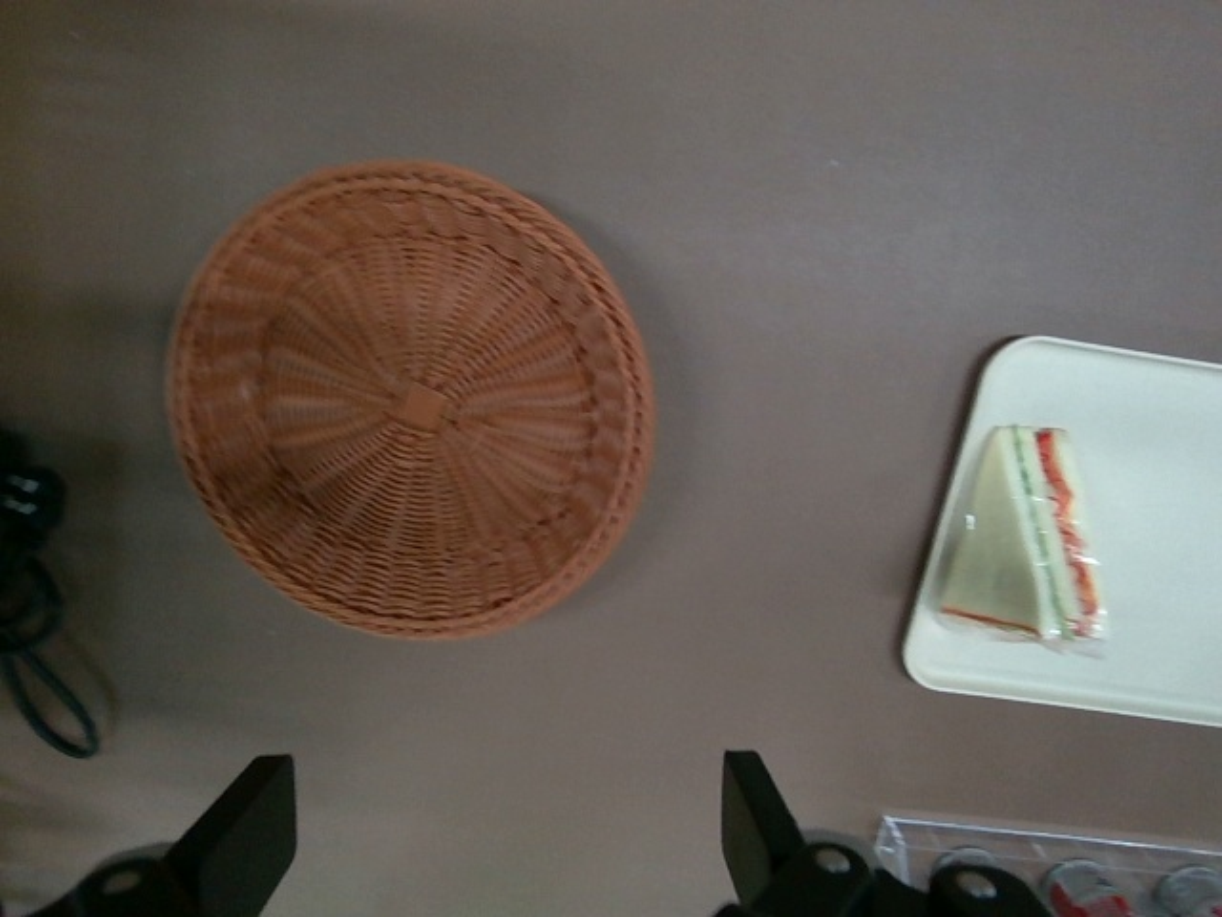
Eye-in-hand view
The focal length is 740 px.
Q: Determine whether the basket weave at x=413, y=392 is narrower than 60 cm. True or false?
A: True
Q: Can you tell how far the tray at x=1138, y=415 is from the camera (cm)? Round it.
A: Around 50 cm
